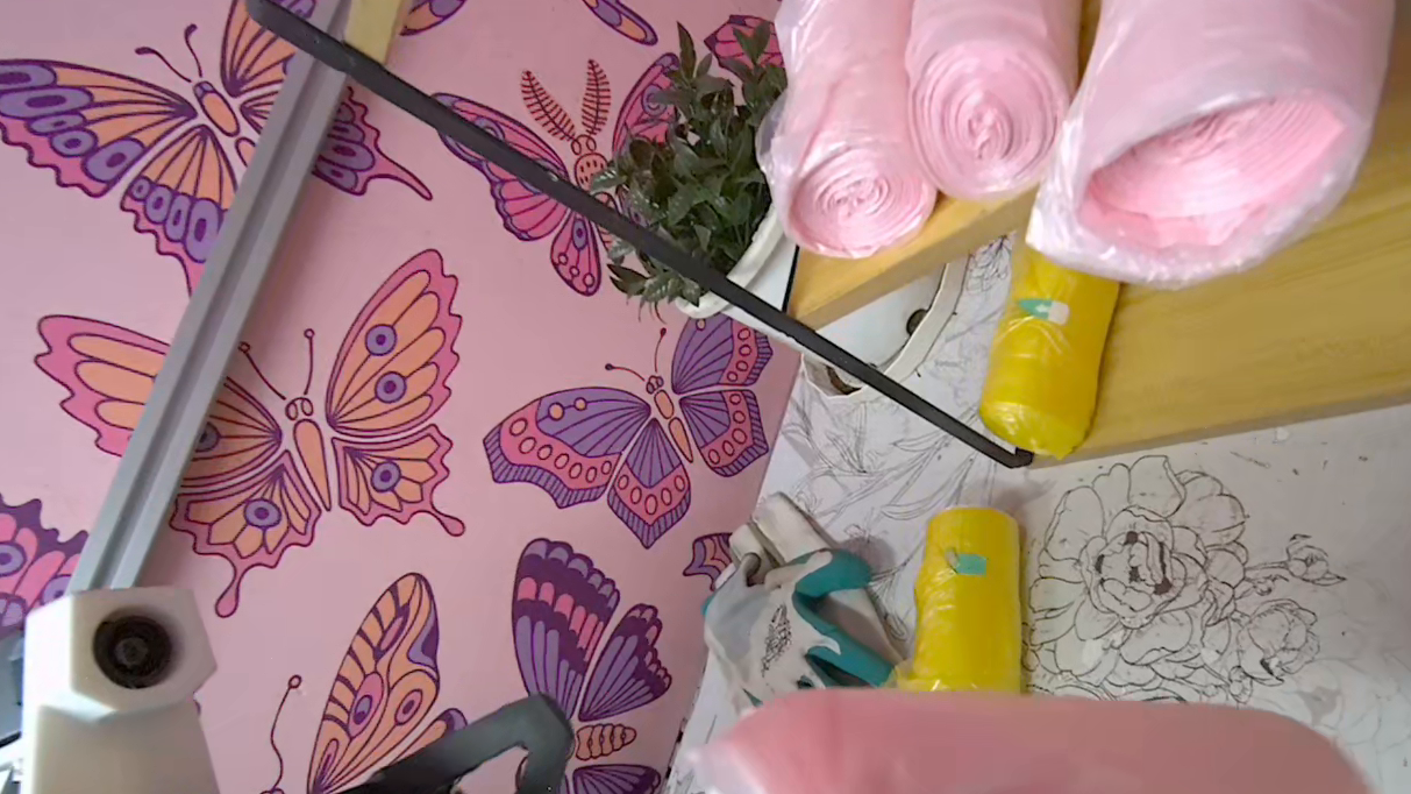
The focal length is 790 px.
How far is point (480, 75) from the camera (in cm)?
59.7
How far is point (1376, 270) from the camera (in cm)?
31.0
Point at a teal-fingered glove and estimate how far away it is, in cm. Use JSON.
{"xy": [778, 647], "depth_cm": 52.3}
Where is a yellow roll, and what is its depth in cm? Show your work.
Position in the image: (1042, 385)
Edge pixels: (995, 341), (1099, 364)
Apparent size = sqrt((1099 - 995)**2 + (364 - 341)**2) = 107 px
Physical size ~ 5.2 cm
Distance from the camera = focal length * physical size / apparent size = 790 * 5.2 / 107 = 38.4 cm
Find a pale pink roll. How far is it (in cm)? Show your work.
Position in the image: (1228, 99)
Edge pixels: (1101, 16), (1383, 76)
Apparent size = sqrt((1383 - 1101)**2 + (76 - 16)**2) = 288 px
Physical size ~ 5.5 cm
Distance from the camera = focal length * physical size / apparent size = 790 * 5.5 / 288 = 15.1 cm
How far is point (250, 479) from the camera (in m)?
0.53
